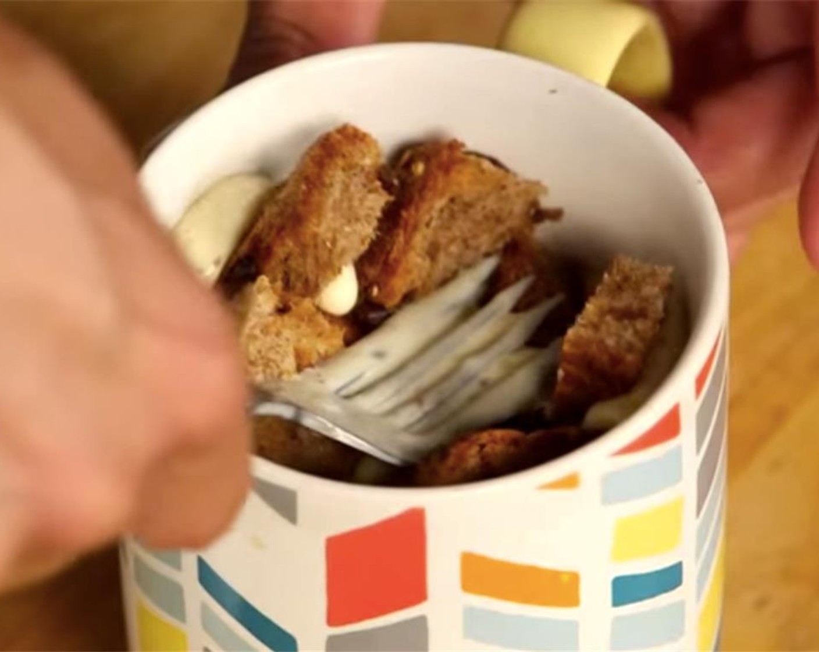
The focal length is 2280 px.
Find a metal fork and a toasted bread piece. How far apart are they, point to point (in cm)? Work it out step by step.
Metal fork: at (424, 373), depth: about 32.9 cm
Toasted bread piece: at (444, 220), depth: about 34.6 cm
Gap across the image: about 2.3 cm
Depth gap = 34.6 - 32.9 = 1.7 cm
Distance = sqrt(gap across the image^2 + depth gap^2) = sqrt(2.3^2 + 1.7^2) = 2.9 cm
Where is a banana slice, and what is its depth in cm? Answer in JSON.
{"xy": [219, 222], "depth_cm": 33.5}
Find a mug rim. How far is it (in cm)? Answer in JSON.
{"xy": [606, 439], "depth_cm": 28.8}
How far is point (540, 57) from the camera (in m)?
0.350
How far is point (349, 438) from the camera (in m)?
0.312
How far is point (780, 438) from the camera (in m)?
0.392
